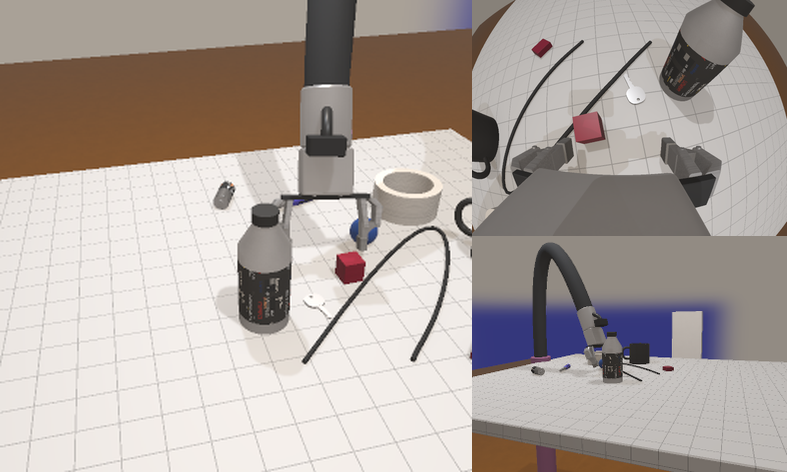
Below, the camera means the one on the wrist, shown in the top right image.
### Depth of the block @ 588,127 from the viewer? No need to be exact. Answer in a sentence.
It's 13 cm away.

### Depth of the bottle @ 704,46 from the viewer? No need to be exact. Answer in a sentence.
It's 8 cm away.

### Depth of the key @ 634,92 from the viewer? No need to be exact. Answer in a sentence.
It's 17 cm away.

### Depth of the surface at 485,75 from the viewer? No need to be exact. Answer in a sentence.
It's 18 cm away.

